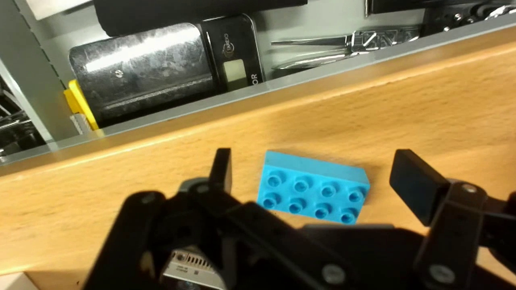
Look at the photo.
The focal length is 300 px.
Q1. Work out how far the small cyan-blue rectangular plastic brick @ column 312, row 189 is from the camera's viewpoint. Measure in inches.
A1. Roughly 7.5 in from the viewpoint.

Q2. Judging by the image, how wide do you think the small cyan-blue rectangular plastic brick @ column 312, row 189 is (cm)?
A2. Around 3.8 cm across.

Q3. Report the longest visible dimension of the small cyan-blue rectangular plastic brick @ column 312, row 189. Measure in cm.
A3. Best guess, 6.8 cm.

